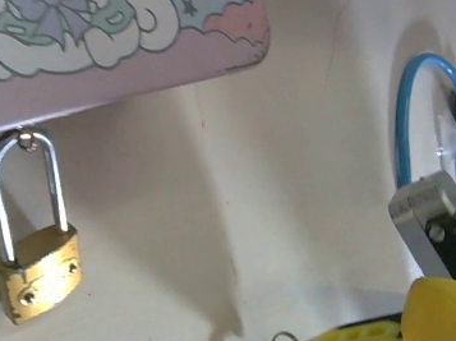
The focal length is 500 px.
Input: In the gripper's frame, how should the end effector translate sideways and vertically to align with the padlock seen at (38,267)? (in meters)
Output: The gripper should go 0.04m left and 0.04m down.
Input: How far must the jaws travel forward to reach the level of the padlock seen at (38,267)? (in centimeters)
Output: That'd be 6cm.
